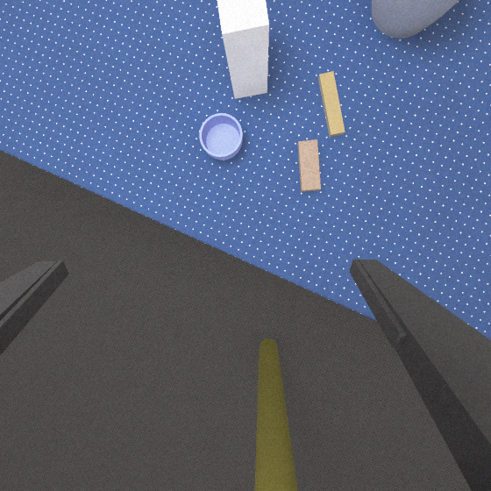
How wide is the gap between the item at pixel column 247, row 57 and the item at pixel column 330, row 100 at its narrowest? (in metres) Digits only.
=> 0.070
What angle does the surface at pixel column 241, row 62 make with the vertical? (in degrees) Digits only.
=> 0
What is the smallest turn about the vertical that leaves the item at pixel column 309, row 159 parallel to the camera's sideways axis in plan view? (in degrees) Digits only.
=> 86
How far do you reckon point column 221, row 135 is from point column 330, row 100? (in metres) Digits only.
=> 0.152
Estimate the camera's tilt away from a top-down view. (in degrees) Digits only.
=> 4
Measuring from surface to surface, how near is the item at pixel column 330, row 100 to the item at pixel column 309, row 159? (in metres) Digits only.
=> 0.019
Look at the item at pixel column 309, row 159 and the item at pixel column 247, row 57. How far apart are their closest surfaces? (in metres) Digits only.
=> 0.082
